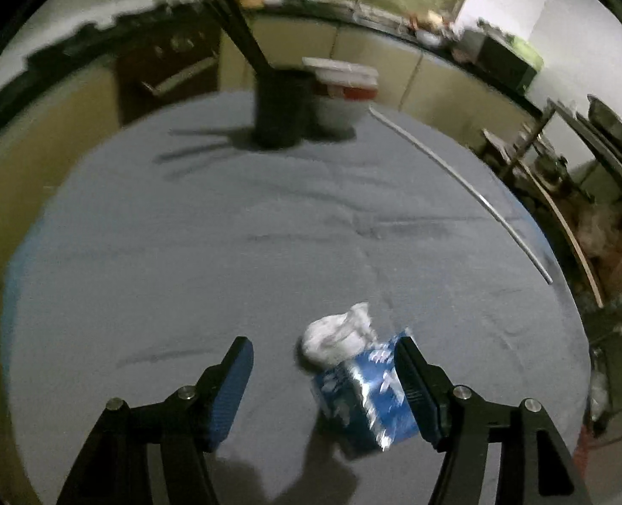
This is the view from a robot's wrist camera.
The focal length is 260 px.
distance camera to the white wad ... 16cm
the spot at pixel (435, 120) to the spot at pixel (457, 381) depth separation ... 101cm
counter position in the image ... (195, 259)
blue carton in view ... yes
